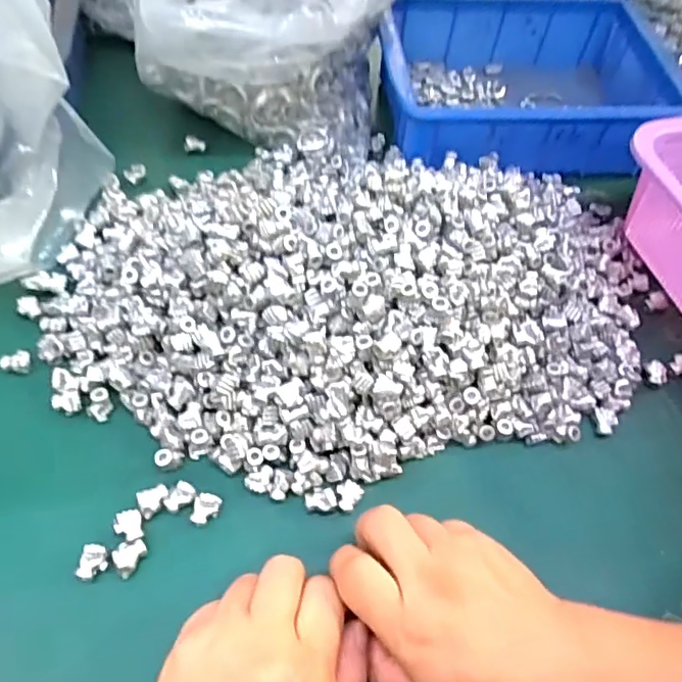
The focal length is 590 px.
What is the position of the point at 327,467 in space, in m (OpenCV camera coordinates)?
(-0.008, 0.073, 0.343)

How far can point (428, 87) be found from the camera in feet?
1.796

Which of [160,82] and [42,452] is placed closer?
[42,452]

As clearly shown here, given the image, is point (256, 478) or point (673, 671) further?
point (256, 478)

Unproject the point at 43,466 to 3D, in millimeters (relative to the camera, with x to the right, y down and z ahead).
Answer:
(-172, 72, 346)

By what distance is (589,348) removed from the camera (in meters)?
0.381

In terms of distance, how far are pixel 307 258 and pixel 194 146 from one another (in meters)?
0.207

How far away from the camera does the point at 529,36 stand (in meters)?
0.553

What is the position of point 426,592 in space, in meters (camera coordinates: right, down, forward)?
(0.038, 0.112, 0.265)

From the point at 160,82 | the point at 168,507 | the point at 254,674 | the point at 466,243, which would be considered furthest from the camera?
the point at 160,82

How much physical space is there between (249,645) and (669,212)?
0.354 metres

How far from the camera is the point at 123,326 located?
371 mm

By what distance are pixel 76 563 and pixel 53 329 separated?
15.1 cm

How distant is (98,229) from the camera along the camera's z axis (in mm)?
425

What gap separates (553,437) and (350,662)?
0.182 m

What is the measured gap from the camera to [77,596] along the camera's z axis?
1.017 ft

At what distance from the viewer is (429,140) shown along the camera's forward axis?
459 millimetres

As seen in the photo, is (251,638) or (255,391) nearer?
(251,638)

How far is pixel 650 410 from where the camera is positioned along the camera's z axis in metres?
0.385

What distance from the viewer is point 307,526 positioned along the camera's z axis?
335mm

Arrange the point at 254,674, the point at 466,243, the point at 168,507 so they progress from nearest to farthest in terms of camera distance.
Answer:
the point at 254,674
the point at 168,507
the point at 466,243

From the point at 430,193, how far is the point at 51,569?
312mm

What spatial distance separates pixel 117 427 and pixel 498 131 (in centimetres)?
35.2
